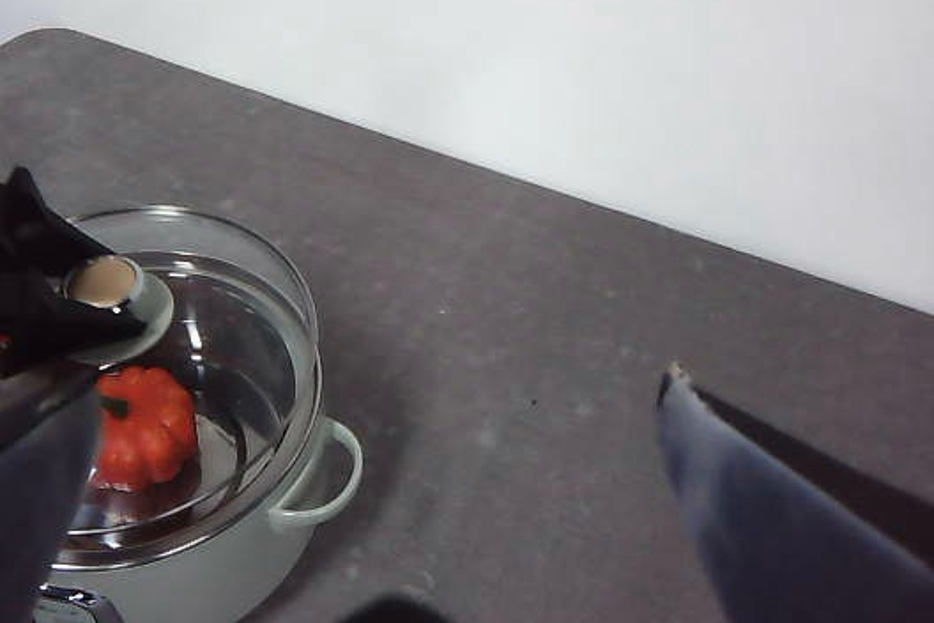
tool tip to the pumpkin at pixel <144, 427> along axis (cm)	30.1
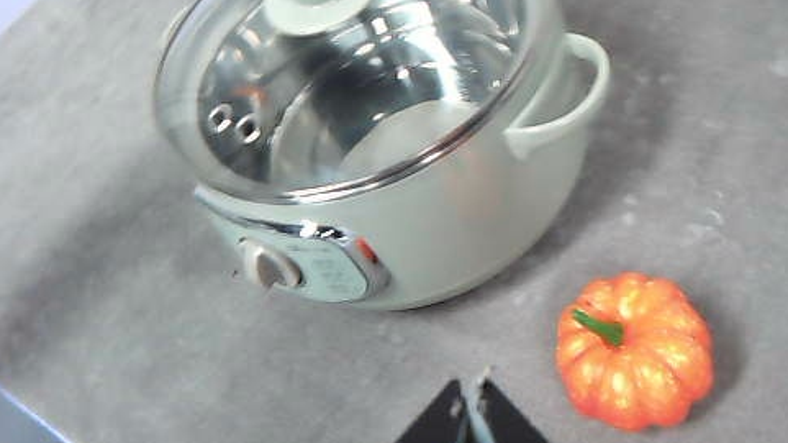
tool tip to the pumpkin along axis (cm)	20.9
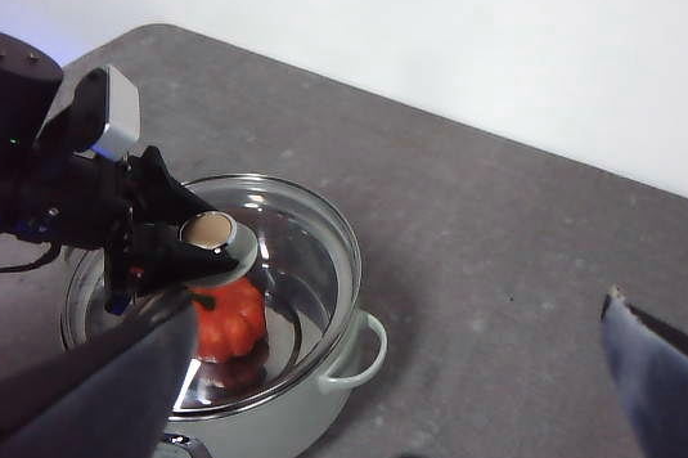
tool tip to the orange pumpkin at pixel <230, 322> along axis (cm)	30.2
